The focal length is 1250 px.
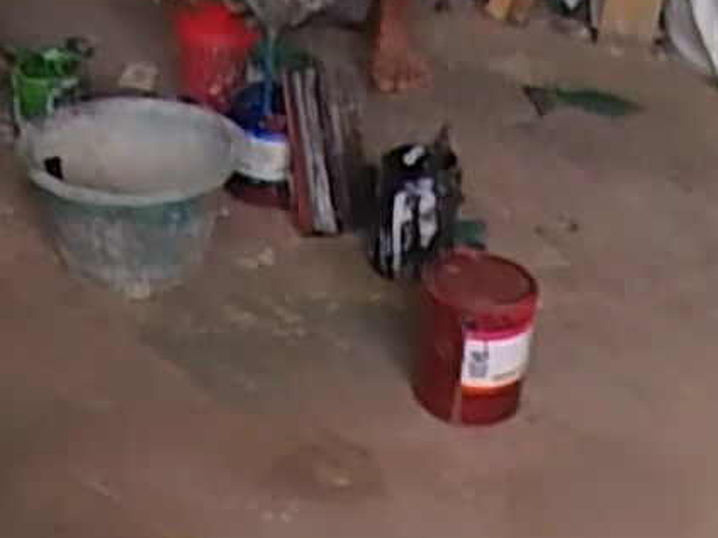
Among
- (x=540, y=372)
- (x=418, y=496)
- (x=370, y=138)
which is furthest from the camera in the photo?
(x=370, y=138)

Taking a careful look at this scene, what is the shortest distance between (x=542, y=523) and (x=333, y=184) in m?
0.55

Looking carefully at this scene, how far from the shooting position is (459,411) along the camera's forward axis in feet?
4.01

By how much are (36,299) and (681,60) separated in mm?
1180

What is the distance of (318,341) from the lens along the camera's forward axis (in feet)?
4.34

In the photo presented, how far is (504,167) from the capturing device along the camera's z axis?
64.47 inches

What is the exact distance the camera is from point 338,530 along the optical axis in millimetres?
1087

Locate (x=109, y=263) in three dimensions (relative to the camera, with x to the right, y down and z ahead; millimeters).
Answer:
(-259, -5, 1297)

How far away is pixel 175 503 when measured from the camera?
1.08 meters

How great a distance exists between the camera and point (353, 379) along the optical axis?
4.185 ft

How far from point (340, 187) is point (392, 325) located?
231 mm

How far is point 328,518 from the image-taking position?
1.10 meters

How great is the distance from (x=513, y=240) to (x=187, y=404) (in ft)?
1.66

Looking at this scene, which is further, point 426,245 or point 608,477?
point 426,245

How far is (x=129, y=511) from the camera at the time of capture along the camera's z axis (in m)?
1.08

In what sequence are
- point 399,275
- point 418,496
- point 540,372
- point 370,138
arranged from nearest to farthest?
point 418,496
point 540,372
point 399,275
point 370,138

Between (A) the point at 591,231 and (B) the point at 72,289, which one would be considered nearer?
(B) the point at 72,289

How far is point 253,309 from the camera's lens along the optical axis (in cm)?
135.0

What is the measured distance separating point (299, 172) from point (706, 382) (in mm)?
528

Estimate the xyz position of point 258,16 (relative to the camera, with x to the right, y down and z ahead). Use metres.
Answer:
(-0.138, -0.348, 1.706)

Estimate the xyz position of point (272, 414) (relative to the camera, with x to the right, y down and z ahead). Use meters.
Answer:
(-0.084, 0.142, 1.224)

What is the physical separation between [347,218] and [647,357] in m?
0.40

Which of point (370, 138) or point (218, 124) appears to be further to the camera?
point (370, 138)
